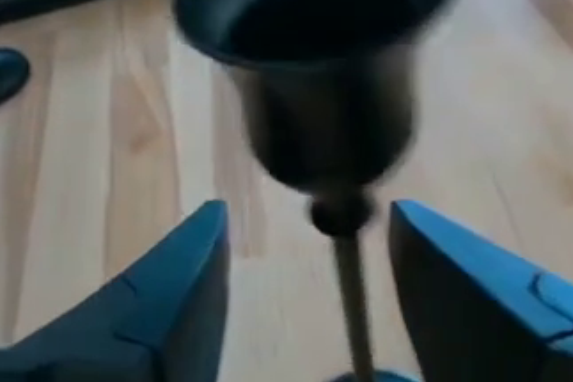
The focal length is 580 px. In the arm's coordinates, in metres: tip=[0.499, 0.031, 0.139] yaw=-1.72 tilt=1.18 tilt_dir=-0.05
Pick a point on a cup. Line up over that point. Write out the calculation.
Cup: at (320, 13)
Going straight down, the gripper lands at: (322, 229)
Error right in the picture ≈ 0.007 m
Error up in the picture ≈ -0.002 m
Picture right, in the arm's axes = (cos(yaw), sin(yaw)) = (cos(-1.72), sin(-1.72)) = (-0.149, -0.989)
Picture up, in the arm's axes = (-sin(yaw), cos(yaw)) = (0.989, -0.149)
Move = error right × picture right + error up × picture up = 0.007 × (-0.149, -0.989) + (-0.002) × (0.989, -0.149) = (-0.003, -0.007) m
Target = tip + move = (0.499, 0.031) + (-0.003, -0.007) = (0.496, 0.024) m
Distance to move = √((-0.003)² + (-0.007)²) = 0.008 m
Lined up before the move (within 0.02 m)? 0.008 < 0.02, so yes
